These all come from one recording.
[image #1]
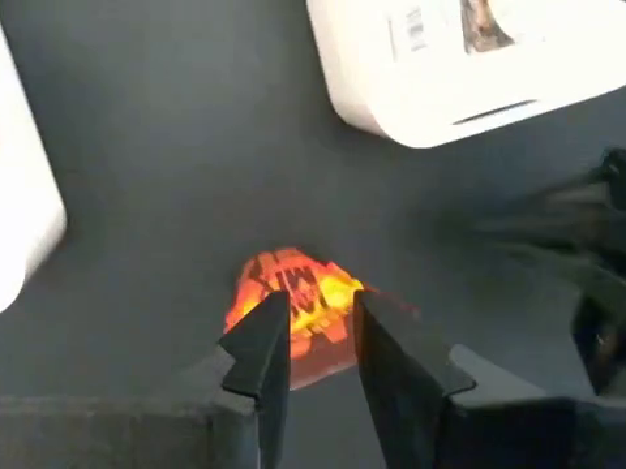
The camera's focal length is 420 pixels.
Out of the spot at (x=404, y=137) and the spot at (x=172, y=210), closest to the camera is the spot at (x=404, y=137).
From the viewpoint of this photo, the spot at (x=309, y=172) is 27cm away.
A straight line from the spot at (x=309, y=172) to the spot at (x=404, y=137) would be 9cm long.
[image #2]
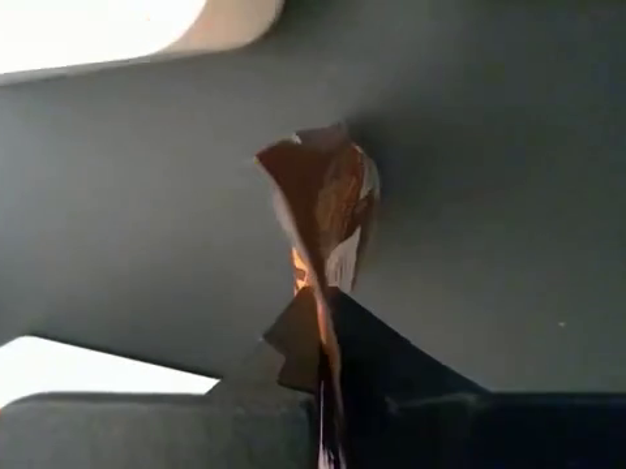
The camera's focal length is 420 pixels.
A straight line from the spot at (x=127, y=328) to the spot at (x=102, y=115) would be 12cm long.
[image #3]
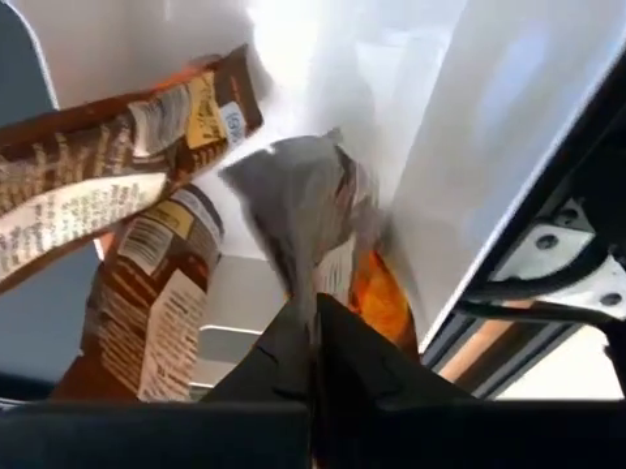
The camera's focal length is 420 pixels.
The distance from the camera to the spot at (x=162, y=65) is 17cm.
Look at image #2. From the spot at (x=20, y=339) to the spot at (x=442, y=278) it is 25cm.
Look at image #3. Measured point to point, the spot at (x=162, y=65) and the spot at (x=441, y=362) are 26cm apart.
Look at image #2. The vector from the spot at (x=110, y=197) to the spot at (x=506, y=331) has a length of 19cm.
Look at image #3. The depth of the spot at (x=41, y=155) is 10cm.
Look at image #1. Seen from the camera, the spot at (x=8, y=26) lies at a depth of 21cm.
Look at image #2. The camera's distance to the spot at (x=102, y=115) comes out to 19cm.
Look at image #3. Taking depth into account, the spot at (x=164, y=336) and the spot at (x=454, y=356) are 21cm apart.
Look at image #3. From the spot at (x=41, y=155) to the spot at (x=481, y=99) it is 13cm.
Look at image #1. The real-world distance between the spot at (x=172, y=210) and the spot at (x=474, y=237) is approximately 21cm.
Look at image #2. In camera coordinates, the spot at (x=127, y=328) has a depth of 23cm.
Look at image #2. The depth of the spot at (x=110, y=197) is 21cm.
